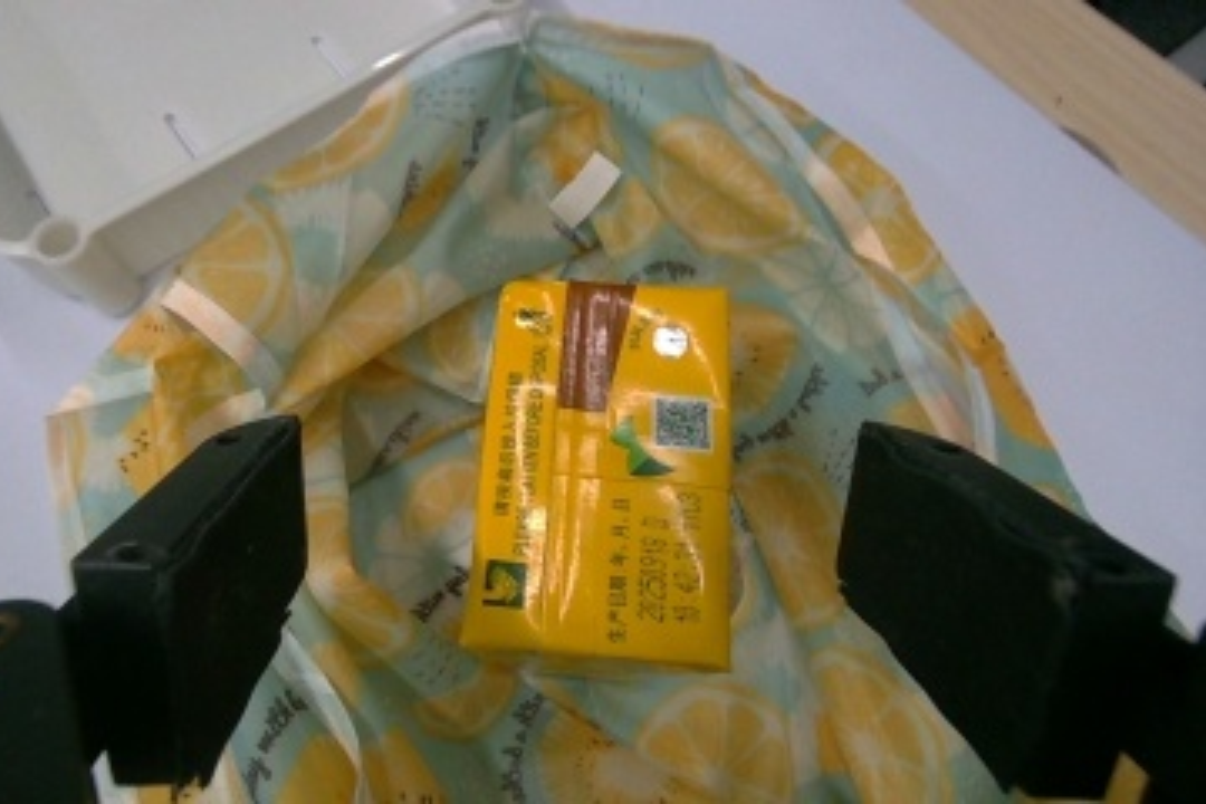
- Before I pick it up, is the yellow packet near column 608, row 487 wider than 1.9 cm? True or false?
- true
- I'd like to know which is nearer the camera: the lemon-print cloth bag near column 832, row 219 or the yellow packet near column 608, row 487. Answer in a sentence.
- Of the two, the lemon-print cloth bag near column 832, row 219 and the yellow packet near column 608, row 487, the one nearest the camera is the yellow packet.
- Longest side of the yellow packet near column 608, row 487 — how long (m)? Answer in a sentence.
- The estimated length of the yellow packet near column 608, row 487 is 0.062 m.
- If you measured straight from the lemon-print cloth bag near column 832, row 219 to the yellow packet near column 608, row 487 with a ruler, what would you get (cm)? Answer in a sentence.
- The real-world distance between the lemon-print cloth bag near column 832, row 219 and the yellow packet near column 608, row 487 is approximately 14.7 cm.
